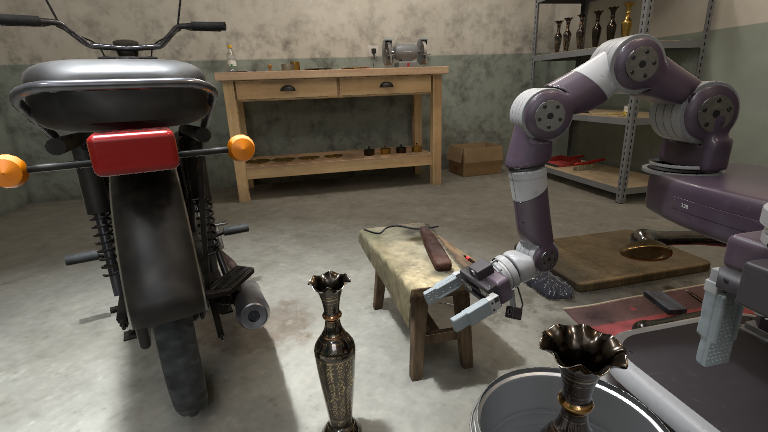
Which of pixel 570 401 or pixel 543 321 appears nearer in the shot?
pixel 570 401

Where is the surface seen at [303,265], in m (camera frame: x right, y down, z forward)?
(-0.362, 0.223, 1.850)

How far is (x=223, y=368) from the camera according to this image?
1178 millimetres

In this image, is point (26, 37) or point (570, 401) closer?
point (570, 401)

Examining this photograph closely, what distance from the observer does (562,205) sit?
8.504 feet

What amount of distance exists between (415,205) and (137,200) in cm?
209.1

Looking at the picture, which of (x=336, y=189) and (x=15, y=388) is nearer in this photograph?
(x=15, y=388)

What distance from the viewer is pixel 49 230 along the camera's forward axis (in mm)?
2484

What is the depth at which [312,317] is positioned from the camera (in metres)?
1.424

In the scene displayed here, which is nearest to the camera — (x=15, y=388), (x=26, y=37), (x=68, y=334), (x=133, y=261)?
(x=133, y=261)

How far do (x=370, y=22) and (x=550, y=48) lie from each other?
5.517ft

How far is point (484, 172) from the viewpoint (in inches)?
138.79

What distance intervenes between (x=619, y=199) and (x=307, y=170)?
209.3 cm

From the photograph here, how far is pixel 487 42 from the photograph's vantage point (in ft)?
11.827

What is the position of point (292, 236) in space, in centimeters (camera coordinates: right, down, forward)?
(-49.5, 11.1, 222.4)

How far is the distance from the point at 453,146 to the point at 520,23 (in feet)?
4.096

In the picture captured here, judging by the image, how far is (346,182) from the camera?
3.455 meters

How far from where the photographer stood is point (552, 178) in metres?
3.319

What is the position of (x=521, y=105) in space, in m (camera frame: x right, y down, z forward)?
(0.240, -0.193, 0.717)

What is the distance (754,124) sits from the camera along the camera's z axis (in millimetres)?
2194

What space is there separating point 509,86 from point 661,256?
2.980 m

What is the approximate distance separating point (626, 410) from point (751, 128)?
234.2 cm

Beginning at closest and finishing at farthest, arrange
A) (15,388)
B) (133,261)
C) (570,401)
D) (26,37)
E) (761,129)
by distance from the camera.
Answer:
(570,401)
(133,261)
(15,388)
(761,129)
(26,37)
